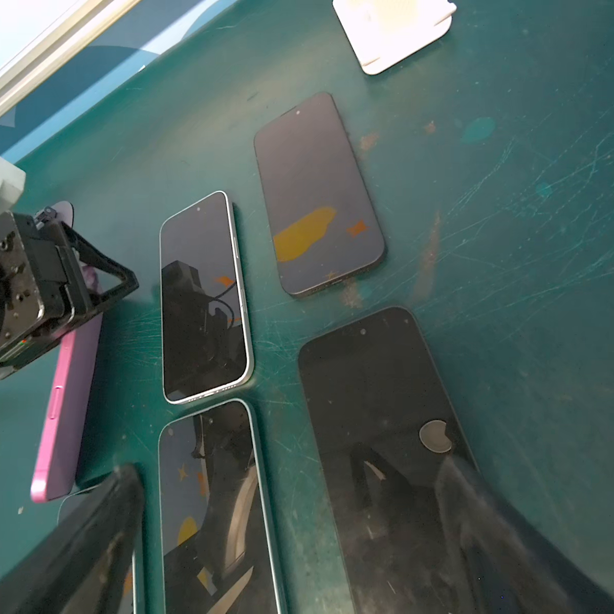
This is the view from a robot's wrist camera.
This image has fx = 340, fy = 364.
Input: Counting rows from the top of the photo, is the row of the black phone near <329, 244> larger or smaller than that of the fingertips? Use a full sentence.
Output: The row number is smaller for the black phone near <329, 244>.
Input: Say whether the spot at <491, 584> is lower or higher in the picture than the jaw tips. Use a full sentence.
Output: In the picture, the spot at <491, 584> appears lower than the jaw tips.
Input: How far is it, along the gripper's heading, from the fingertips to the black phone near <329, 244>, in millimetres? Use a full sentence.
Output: The forward distance from the fingertips along the tool axis to the black phone near <329, 244> is 149 millimeters.
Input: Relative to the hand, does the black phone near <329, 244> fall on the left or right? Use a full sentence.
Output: In this image, the black phone near <329, 244> sits on the gripper's right.
